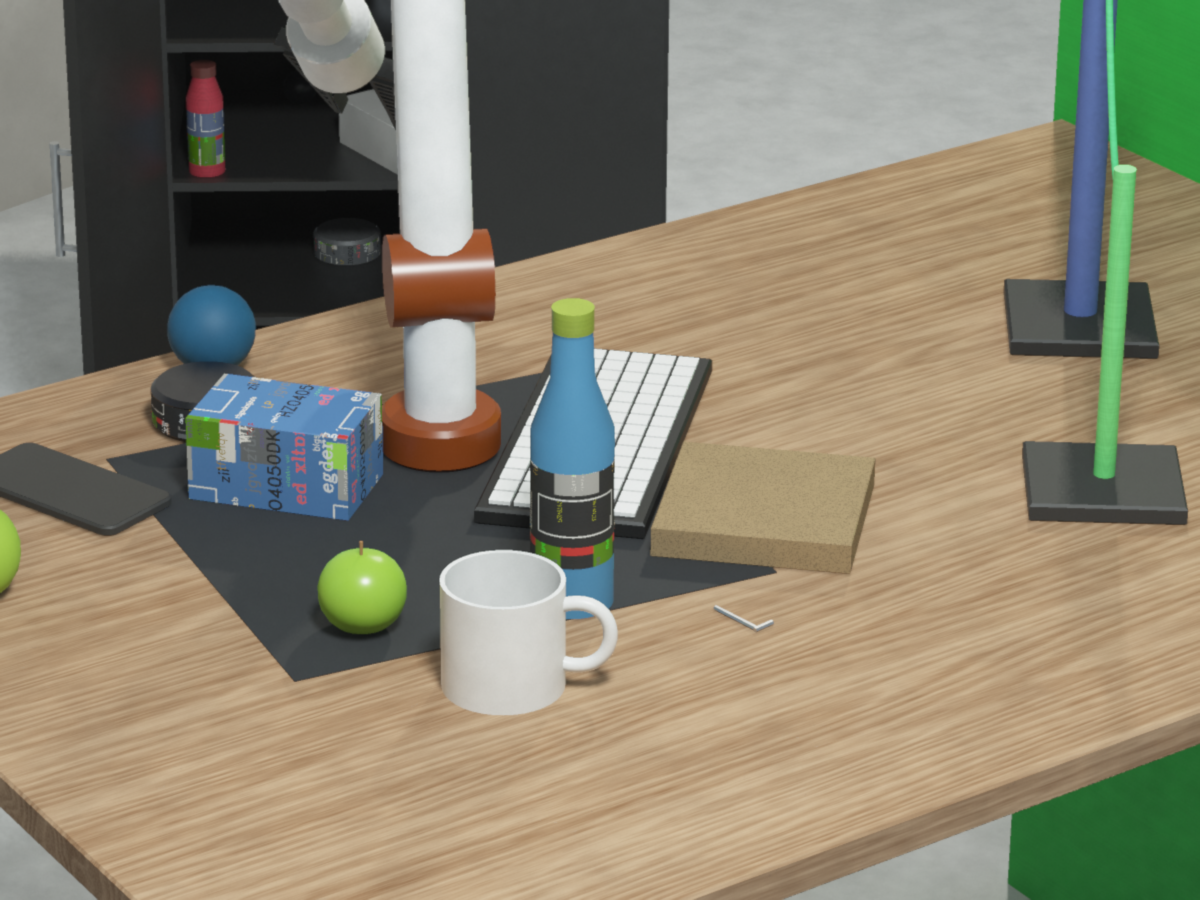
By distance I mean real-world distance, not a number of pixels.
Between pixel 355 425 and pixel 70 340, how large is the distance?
240.6cm

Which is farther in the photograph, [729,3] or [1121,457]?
[729,3]

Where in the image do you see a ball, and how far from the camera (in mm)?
(211, 326), 3197 mm

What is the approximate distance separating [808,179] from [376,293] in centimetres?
105.2

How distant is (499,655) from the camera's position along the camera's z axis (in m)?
2.73

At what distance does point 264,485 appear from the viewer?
3.01 m

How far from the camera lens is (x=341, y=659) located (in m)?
2.81

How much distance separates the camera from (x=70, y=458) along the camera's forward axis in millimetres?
3080

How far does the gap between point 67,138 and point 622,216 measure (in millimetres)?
1212

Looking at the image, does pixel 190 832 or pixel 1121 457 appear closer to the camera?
pixel 190 832

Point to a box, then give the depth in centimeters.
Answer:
[764, 507], 297.7 centimeters

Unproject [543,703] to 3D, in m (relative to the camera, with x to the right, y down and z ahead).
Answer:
(-0.039, 0.174, 2.756)

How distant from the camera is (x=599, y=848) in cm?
259.3

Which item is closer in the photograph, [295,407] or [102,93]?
[295,407]

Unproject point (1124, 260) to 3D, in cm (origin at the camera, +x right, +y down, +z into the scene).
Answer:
(38.8, -14.0, 296.9)

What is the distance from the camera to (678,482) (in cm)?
301.4

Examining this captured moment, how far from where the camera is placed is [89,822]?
261.8cm

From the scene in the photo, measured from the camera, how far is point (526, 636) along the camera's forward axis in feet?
8.94

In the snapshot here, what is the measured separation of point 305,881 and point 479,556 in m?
0.32
